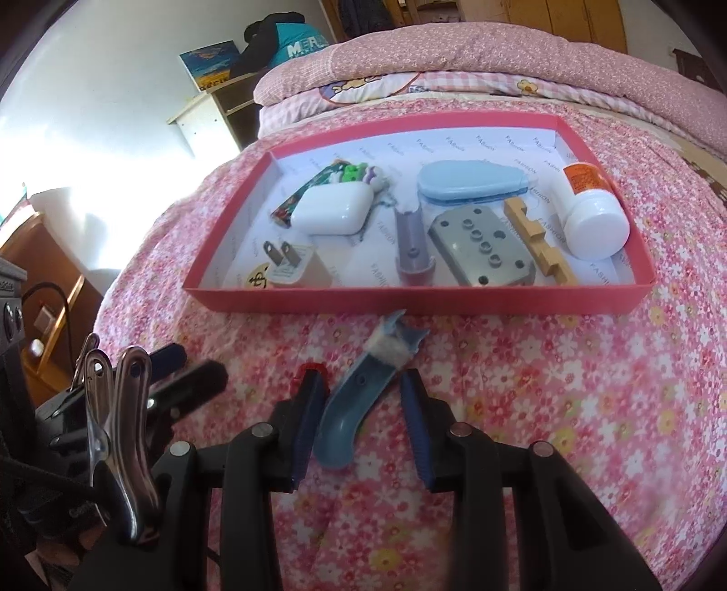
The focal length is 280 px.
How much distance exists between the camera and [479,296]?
110mm

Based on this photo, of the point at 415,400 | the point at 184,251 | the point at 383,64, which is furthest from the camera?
the point at 383,64

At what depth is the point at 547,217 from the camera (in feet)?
0.47

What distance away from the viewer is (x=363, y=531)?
0.10 meters

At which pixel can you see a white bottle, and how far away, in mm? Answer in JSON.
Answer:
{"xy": [595, 218], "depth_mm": 95}

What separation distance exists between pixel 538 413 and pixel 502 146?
210mm

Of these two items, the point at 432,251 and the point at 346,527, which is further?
the point at 432,251

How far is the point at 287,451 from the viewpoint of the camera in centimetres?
7.3

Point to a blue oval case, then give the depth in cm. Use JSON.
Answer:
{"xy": [468, 182], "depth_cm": 15.5}

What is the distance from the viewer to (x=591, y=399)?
0.306ft

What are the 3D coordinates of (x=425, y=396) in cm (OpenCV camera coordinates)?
(2.3, 3.3, 9.8)

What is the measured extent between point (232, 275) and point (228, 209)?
2.29 inches

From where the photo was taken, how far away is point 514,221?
14.3cm

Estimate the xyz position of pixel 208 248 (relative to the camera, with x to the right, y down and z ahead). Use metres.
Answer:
(-0.119, -0.044, 0.188)

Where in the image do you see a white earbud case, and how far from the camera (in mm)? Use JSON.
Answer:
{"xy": [334, 209], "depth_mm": 171}

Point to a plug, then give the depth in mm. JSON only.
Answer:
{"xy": [291, 268], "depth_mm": 143}

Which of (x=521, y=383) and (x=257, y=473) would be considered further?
(x=521, y=383)

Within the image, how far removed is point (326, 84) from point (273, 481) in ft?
2.73

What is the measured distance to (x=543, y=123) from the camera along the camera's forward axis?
0.16 metres

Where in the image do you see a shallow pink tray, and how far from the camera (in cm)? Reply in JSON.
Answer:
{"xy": [409, 303], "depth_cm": 12.6}

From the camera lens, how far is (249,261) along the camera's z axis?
203mm

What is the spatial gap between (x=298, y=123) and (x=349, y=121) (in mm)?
169
